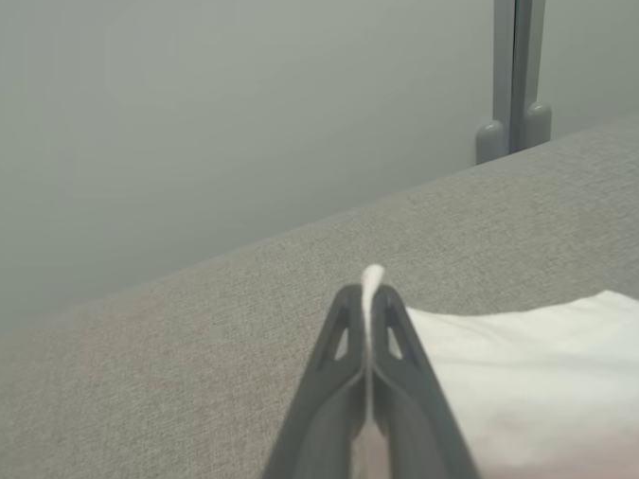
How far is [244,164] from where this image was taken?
53.2 centimetres

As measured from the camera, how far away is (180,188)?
529 millimetres

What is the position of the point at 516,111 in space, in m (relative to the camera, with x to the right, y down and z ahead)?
(0.259, -0.169, 0.591)

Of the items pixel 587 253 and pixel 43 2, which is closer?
pixel 587 253

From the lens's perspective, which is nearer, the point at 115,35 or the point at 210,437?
the point at 210,437

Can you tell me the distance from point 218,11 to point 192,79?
0.07 metres

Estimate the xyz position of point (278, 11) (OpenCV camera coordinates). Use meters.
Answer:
(-0.038, -0.217, 0.459)

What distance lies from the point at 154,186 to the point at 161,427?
14.40 inches

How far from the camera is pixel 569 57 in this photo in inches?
22.21

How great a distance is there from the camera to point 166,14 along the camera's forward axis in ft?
1.44

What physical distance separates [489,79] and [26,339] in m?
0.53

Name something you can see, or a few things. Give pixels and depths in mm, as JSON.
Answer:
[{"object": "grey upright post", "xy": [524, 26], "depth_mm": 531}]

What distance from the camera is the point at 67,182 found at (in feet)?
1.63

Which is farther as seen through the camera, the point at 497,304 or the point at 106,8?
the point at 106,8

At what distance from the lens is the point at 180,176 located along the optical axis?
0.52 meters

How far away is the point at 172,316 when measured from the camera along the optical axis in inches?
10.19

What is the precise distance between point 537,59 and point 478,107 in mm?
94

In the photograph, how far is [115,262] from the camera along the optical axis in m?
0.56
